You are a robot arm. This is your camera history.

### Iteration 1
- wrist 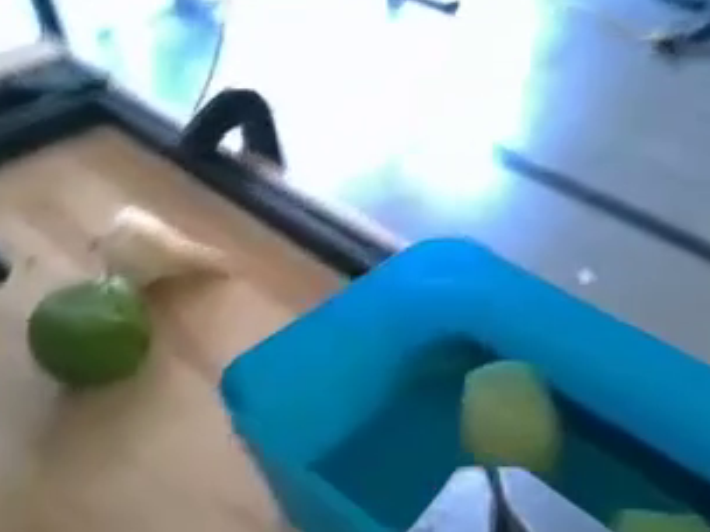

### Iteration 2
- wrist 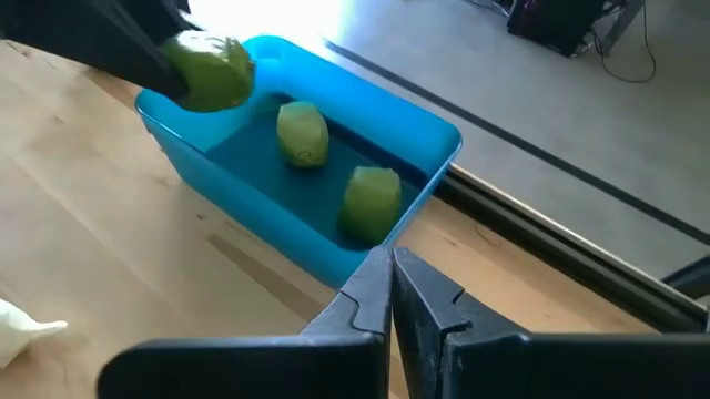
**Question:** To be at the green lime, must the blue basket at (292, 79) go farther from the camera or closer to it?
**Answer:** closer

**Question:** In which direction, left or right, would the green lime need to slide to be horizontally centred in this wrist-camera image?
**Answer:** right

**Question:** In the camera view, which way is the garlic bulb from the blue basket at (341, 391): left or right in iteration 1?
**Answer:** left

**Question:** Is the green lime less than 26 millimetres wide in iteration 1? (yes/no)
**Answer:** no

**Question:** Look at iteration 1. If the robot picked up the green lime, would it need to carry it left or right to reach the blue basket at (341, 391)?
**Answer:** right

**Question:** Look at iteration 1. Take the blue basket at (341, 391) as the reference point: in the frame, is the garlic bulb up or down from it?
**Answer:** up

